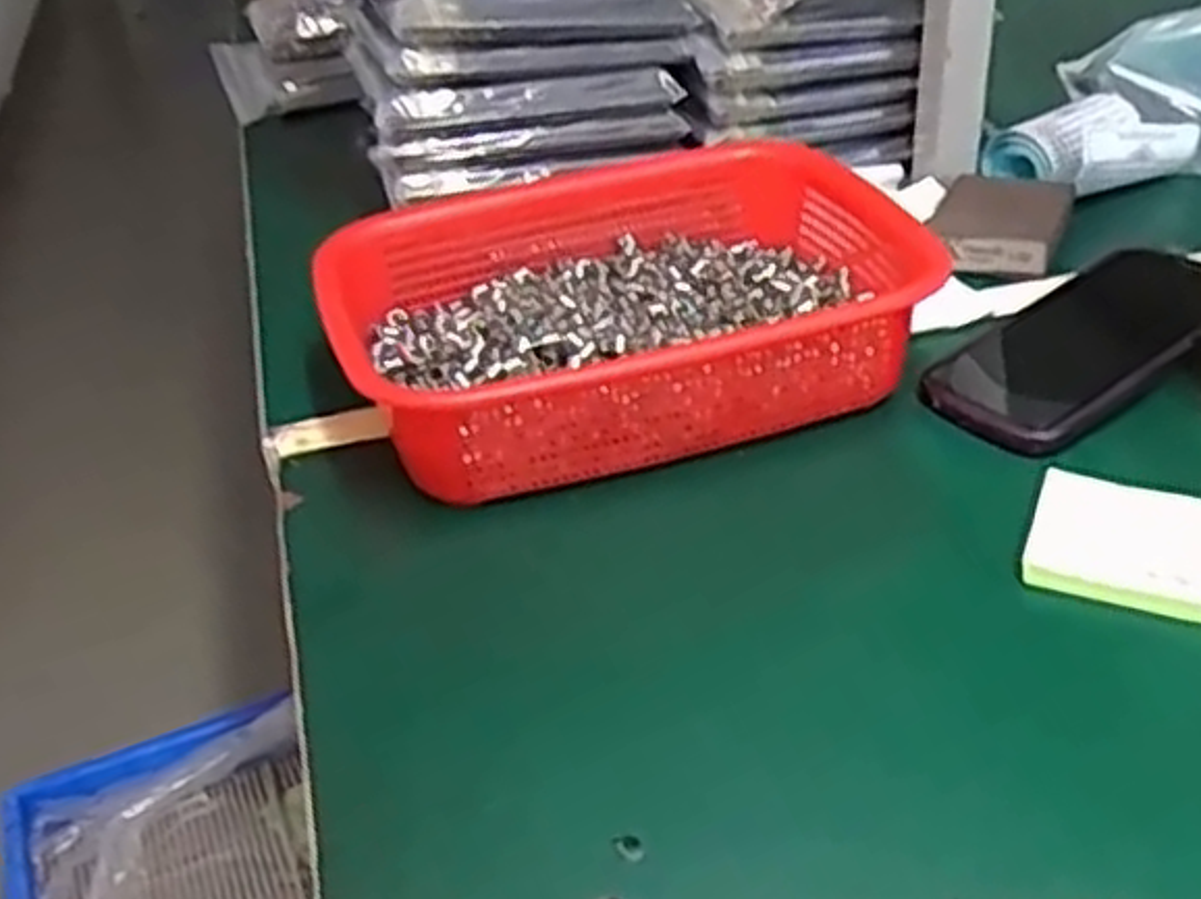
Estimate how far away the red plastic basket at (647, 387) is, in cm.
64.1
